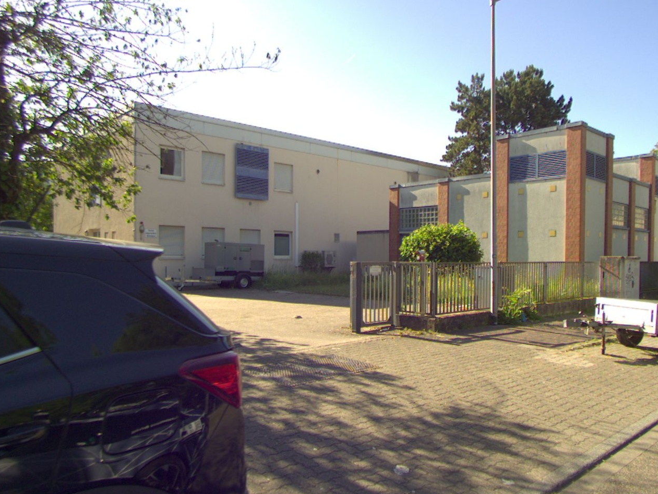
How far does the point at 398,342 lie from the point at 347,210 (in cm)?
2422

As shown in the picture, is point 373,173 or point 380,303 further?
point 373,173

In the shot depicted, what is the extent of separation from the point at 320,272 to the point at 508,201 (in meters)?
12.6

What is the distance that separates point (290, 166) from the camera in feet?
96.2

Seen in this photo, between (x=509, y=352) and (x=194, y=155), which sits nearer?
(x=509, y=352)

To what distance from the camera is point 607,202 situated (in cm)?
2063

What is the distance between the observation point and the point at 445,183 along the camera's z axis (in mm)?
22949

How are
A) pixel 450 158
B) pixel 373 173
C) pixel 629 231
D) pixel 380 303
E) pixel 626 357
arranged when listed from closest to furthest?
pixel 626 357 → pixel 380 303 → pixel 629 231 → pixel 373 173 → pixel 450 158

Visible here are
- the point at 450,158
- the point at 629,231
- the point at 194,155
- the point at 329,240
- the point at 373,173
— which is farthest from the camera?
the point at 450,158

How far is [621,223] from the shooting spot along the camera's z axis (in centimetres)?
2191

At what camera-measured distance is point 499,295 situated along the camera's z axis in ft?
38.8

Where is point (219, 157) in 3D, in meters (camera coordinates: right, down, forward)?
(-5.53, -4.37, 26.15)

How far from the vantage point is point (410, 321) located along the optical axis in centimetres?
1062

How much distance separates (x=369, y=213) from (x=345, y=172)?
3219mm

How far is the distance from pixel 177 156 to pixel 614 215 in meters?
19.8

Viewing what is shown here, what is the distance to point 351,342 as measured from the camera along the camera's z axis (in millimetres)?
8360

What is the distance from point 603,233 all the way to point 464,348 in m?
14.9

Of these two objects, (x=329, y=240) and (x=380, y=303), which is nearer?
(x=380, y=303)

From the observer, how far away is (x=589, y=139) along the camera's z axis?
63.4 ft

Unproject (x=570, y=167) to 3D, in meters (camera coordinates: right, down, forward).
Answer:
(8.69, -2.73, 19.23)

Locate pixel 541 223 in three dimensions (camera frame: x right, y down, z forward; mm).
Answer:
(8011, -839, 20037)

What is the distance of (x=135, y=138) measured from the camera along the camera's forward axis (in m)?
8.40

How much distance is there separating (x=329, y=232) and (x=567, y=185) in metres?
14.8
